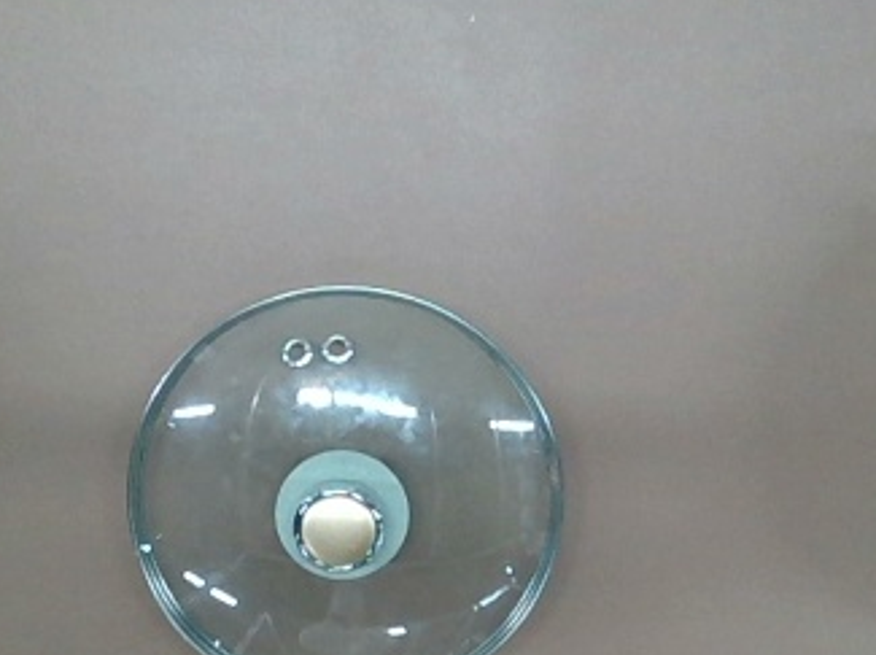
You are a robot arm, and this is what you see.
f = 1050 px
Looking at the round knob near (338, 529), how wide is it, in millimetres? 44 millimetres wide.
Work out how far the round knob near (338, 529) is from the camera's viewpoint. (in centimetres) 54.0 centimetres.
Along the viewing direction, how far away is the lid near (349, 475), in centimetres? Looks like 55.7 centimetres.
